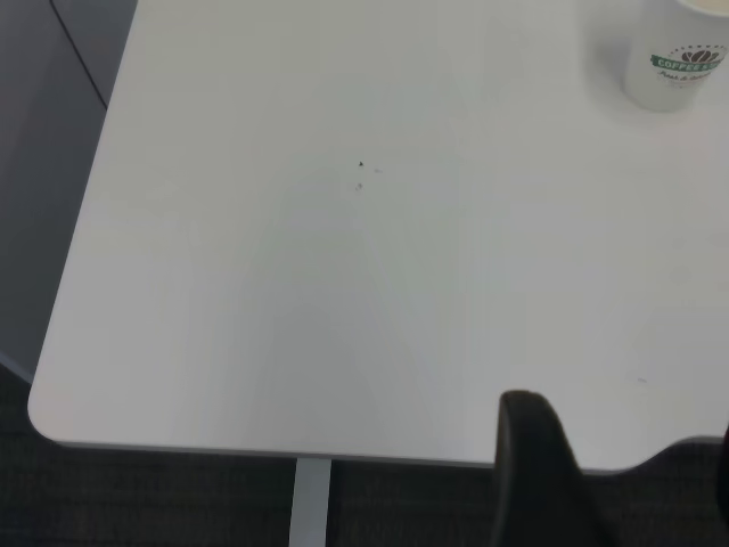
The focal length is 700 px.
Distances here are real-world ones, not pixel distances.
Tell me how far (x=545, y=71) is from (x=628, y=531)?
0.931 meters

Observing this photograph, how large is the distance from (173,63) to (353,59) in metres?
0.157

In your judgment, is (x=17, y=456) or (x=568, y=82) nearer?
(x=568, y=82)

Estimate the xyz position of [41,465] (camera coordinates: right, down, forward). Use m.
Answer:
(-0.605, 0.337, 1.290)

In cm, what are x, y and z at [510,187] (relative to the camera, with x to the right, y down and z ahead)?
(10.9, -7.4, 54.9)

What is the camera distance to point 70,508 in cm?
125.4

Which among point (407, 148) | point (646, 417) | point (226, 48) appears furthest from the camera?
point (226, 48)

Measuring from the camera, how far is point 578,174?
1.814 ft

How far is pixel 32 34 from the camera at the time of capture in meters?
0.869

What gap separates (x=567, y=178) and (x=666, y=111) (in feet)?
0.354

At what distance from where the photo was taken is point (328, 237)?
0.532 metres

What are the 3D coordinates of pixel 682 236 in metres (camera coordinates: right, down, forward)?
(0.232, -0.034, 0.527)

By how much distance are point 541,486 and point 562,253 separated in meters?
0.446

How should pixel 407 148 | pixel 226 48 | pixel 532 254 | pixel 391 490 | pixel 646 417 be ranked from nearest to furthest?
pixel 646 417
pixel 532 254
pixel 407 148
pixel 226 48
pixel 391 490

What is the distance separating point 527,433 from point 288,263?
0.423 meters

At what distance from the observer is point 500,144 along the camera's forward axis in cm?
56.7

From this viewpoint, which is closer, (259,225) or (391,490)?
(259,225)

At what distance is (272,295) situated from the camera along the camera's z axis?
51.1 centimetres

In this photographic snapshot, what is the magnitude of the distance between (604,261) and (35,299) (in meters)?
0.807

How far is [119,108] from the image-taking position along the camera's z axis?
0.591m

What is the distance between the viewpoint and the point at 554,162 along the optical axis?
55.8 cm

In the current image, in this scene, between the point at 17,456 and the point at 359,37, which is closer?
the point at 359,37

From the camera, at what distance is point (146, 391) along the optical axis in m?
0.482
